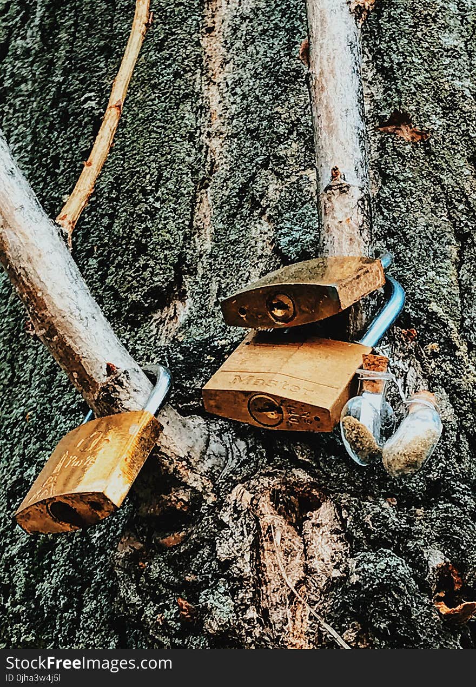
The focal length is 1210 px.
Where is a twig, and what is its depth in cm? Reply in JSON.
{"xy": [303, 600], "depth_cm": 31.6}
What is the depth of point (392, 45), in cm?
43.2
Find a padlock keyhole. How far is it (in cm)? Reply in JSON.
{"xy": [66, 514], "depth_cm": 30.6}
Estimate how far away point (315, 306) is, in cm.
31.4
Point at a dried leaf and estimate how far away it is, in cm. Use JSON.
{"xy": [403, 127], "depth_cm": 41.5}
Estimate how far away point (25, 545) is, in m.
0.38
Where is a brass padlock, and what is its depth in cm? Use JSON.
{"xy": [295, 374], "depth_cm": 31.5}
